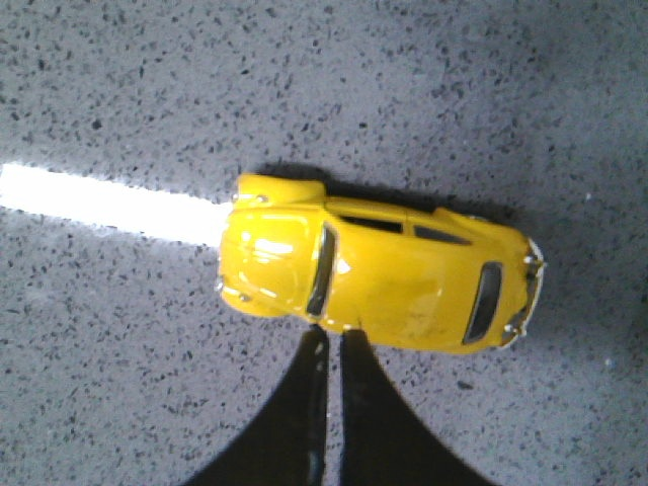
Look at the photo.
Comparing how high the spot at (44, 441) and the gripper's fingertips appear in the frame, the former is lower.
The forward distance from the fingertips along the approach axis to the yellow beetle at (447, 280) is 1.3 inches.
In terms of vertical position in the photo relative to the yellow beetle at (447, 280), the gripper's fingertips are further down.
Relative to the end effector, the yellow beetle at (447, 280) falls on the right.
